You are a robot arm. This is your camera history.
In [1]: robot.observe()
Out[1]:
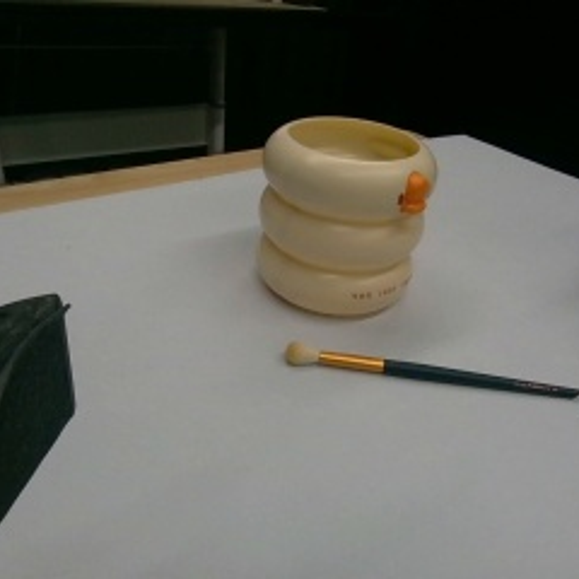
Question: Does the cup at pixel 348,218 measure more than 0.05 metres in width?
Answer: yes

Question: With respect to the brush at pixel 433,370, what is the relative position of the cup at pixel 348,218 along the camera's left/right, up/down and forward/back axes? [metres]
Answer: 0.046 metres left, then 0.083 metres up, then 0.002 metres back

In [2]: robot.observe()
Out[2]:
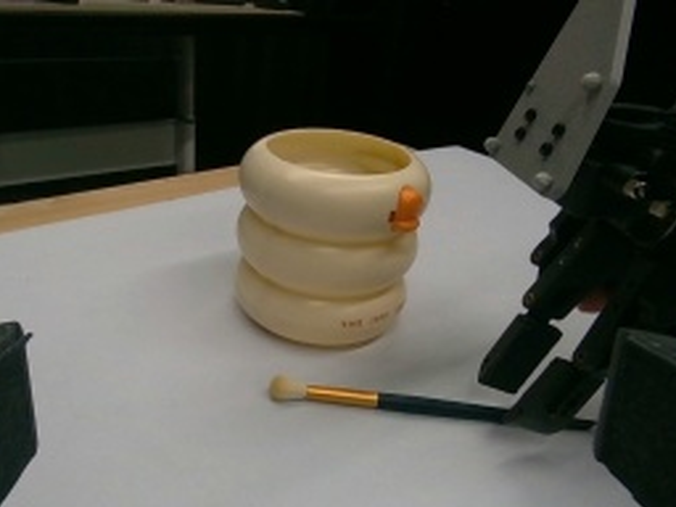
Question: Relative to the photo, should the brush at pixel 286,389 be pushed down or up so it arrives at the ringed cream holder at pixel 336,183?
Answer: up

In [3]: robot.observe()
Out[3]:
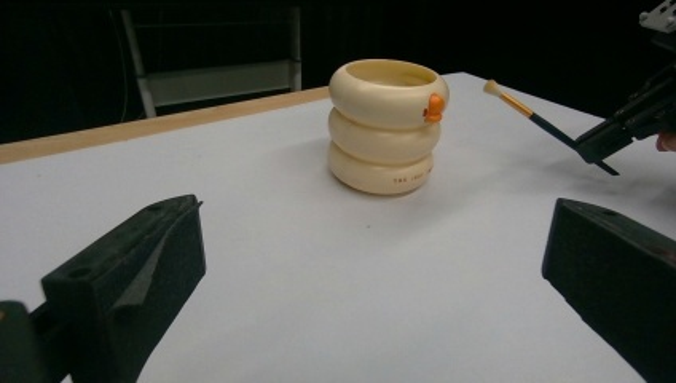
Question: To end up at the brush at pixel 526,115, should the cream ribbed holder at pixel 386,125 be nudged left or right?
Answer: right

